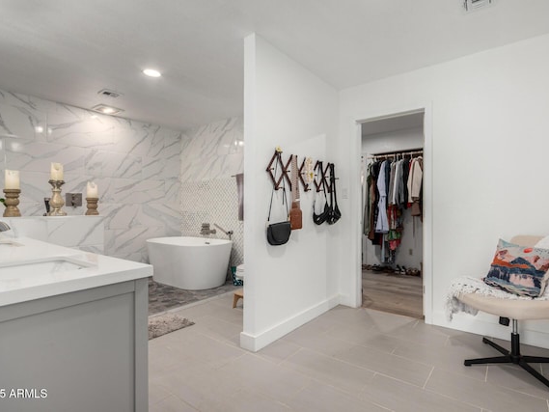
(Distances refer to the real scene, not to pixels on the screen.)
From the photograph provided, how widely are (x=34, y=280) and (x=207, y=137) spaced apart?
4.33m

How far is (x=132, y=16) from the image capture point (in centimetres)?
220

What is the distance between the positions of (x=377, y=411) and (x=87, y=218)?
106 inches

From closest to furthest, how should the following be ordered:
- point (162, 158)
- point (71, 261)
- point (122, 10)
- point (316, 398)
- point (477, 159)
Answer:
point (71, 261) → point (316, 398) → point (122, 10) → point (477, 159) → point (162, 158)

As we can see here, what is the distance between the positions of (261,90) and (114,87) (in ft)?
6.58

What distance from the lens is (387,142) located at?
203 inches

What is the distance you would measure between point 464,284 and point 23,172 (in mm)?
4618

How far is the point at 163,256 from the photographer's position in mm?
4354

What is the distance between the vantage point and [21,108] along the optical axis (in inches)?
148

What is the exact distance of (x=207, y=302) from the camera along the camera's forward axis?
3.59m

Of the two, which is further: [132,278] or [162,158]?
[162,158]

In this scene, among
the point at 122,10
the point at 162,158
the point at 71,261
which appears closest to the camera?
the point at 71,261

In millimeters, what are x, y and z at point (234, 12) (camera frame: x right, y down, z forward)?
(-261, -1298, 2122)

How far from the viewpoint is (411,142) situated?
4880mm

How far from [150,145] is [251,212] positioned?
11.0 ft

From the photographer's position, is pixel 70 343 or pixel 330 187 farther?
pixel 330 187

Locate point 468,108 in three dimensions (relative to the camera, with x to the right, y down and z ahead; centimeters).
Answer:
(167, -84, 264)

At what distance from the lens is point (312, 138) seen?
3.02 m

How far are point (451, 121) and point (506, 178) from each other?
66cm

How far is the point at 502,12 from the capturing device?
80.7 inches

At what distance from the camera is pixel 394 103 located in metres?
3.06

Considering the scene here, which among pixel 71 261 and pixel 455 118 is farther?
pixel 455 118

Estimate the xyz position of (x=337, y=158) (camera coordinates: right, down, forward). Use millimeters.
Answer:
(687, -515, 3405)
